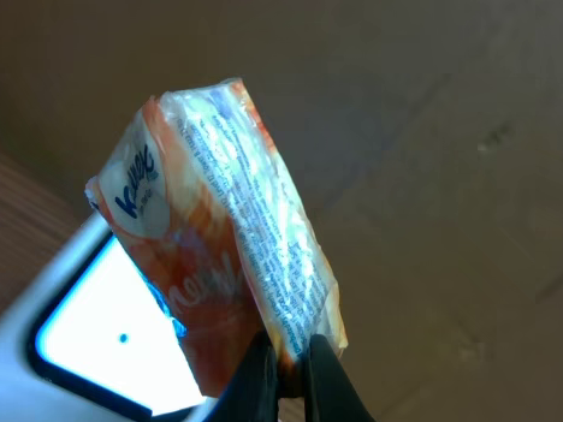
**Question:** Estimate the camera's range to the spot at pixel 556,28.
**Answer:** ~19.9 centimetres

**Question:** depth check: the spot at pixel 233,223 vs the spot at pixel 341,281, which is farther
**Answer:** The spot at pixel 341,281

**Question:** What distance is the spot at pixel 478,310 from the camera at?
**Answer:** ~26.4 centimetres

**Question:** The spot at pixel 520,142 and the spot at pixel 335,256: which of them is farther from the lens?
**Answer:** The spot at pixel 335,256

**Question:** the spot at pixel 520,265 further than 10 centimetres from cam
(Y/N)
**Answer:** Y

